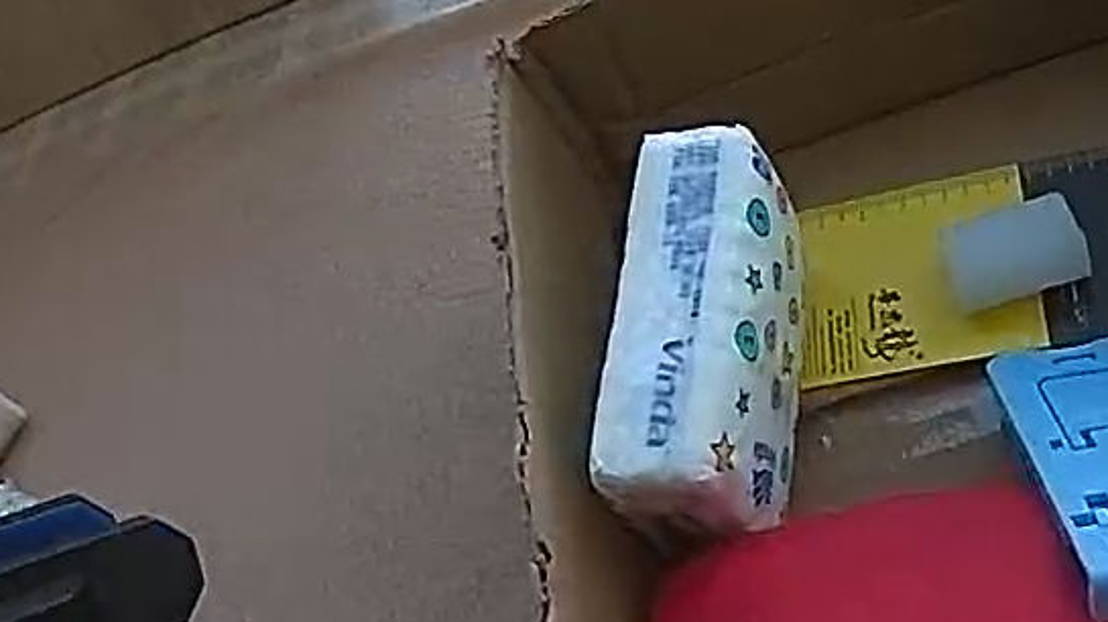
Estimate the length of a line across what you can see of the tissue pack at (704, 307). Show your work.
Real size ~ 7.9 cm
Endpoints: (685, 534), (720, 127)
Size in the image = sqrt((720 - 685)**2 + (534 - 127)**2) = 409 px
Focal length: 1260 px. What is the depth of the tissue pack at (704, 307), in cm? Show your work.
Depth = focal length * real size / size in the image = 1260 * 7.9 / 409 = 24.3 cm
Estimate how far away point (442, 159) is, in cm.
37.1
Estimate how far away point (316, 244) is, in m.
0.373
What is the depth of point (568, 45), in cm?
28.5
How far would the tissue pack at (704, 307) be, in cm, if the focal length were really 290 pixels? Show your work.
Depth = focal length * real size / size in the image = 290 * 7.9 / 409 = 5.6 cm
